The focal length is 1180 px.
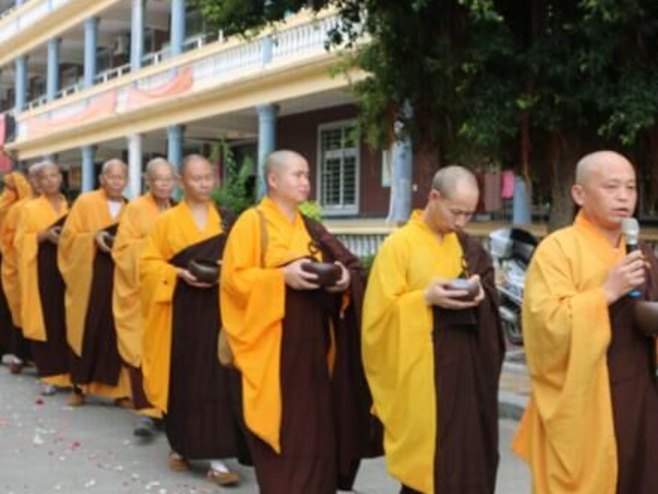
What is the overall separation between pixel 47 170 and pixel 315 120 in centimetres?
1435

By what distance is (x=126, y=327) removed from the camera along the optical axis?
310 inches

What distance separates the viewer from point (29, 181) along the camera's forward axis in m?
10.9

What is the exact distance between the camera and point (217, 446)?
21.0 ft

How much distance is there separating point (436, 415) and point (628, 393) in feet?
3.34

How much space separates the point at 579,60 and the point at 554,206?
1615 mm

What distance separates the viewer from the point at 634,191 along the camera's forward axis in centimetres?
375

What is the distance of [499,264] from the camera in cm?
1198

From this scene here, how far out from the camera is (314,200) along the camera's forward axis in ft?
77.1

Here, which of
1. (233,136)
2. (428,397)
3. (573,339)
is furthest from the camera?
(233,136)

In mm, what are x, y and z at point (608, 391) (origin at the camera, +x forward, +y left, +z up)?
(3579, -864, -448)

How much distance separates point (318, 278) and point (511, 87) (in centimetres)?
422

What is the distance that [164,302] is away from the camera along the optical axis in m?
6.75

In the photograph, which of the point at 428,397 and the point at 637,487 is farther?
the point at 428,397

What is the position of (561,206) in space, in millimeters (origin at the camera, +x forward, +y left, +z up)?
(9566, -1907, 333)

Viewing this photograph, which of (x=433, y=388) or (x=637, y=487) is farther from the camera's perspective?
(x=433, y=388)

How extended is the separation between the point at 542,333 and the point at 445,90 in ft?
19.3

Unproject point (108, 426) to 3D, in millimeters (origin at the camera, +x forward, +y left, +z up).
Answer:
(8196, 1516, -1236)

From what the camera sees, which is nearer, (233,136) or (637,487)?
(637,487)

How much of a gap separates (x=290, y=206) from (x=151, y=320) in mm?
1823

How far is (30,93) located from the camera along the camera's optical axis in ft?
141

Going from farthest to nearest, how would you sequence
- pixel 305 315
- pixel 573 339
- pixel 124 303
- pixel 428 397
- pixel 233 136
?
pixel 233 136 → pixel 124 303 → pixel 305 315 → pixel 428 397 → pixel 573 339

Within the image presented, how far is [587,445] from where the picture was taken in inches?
141
